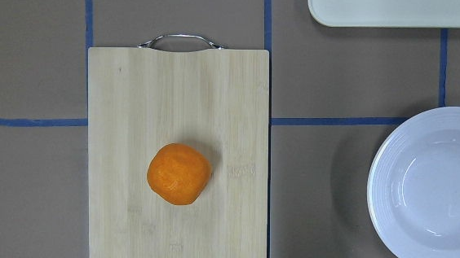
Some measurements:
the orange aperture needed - 0.068 m
